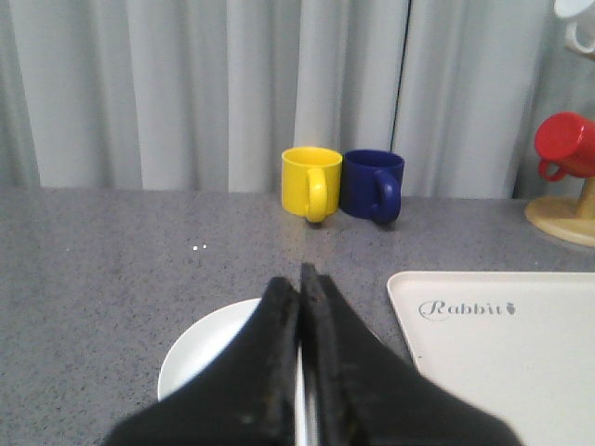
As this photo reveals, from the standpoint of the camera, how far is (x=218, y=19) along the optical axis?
646mm

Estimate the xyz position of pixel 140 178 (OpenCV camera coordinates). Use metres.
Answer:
(-0.256, -0.038, 0.744)

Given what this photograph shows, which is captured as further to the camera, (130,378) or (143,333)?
(143,333)

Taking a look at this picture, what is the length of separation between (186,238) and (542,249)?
455 millimetres

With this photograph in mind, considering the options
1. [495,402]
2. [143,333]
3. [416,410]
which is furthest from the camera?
[143,333]

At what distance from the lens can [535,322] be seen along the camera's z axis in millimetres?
443

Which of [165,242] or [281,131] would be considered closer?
[165,242]

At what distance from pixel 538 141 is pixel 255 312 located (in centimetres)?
59.4

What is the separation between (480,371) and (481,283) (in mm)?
138

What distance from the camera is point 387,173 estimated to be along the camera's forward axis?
2.012ft

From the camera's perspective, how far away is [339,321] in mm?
92

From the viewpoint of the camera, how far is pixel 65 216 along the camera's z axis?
63.2 centimetres

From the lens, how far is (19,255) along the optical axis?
1.759 ft

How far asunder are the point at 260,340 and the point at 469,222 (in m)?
0.619

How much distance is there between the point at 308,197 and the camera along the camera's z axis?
0.628 meters

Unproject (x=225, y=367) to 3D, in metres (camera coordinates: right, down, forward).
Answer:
(-0.012, 0.028, 0.076)

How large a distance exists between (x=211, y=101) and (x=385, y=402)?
678mm

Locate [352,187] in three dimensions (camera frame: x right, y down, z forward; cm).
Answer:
(7.7, -2.1, 64.6)

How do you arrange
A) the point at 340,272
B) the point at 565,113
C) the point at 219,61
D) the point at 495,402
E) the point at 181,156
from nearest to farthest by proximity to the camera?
the point at 495,402, the point at 340,272, the point at 565,113, the point at 219,61, the point at 181,156

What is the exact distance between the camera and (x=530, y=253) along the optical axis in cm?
57.8

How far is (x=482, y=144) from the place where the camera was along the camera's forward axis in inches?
27.64

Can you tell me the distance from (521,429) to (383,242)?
28.6 cm

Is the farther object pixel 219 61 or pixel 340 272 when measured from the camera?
pixel 219 61
